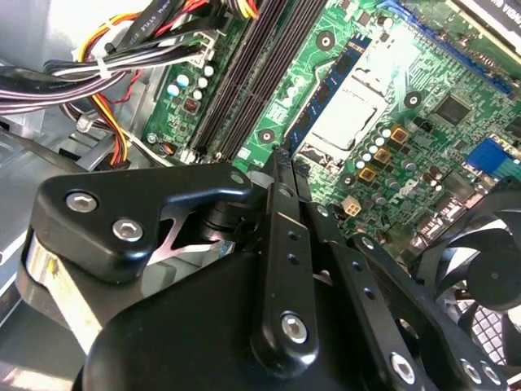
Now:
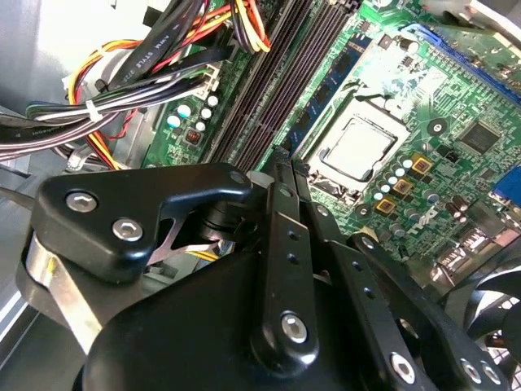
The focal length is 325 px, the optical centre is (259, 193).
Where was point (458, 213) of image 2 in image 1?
[434, 181]
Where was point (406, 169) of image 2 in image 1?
[386, 139]
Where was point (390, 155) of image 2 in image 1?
[370, 125]
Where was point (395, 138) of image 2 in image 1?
[374, 109]
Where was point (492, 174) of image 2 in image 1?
[464, 146]
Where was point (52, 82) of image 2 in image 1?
[62, 56]
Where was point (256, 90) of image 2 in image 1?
[248, 61]
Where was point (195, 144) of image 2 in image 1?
[193, 112]
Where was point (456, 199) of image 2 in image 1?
[432, 170]
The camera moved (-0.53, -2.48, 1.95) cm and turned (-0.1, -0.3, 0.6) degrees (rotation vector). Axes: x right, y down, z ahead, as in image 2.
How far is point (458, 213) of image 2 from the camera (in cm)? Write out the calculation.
Match in image 1: (434, 181)
Lens distortion: small
Without the rotation = (434, 181) rotated by (0.1, 0.3, -0.6) degrees = (436, 179)
Parallax in y = 179 − 213 = -34 px
Pixels from centre = 179 − 193 = -14 px
Depth = (focal length × move down − pixels from centre × move ahead) / parallax = (325 × (-2.48) − (-14) × 1.95) / (-34) = (-806 − (-27.3)) / (-34) = -778.7 / (-34) = 22.9 cm
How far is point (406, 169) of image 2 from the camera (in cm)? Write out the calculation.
Match in image 1: (386, 139)
Lens distortion: small
Without the rotation = (386, 139) rotated by (0.1, 0.3, -0.6) degrees = (387, 137)
Parallax in y = 137 − 169 = -32 px
Pixels from centre = 137 − 193 = -56 px
Depth = (focal length × move down − pixels from centre × move ahead) / parallax = (325 × (-2.48) − (-56) × 1.95) / (-32) = (-806 − (-109.2)) / (-32) = -696.8 / (-32) = 21.8 cm
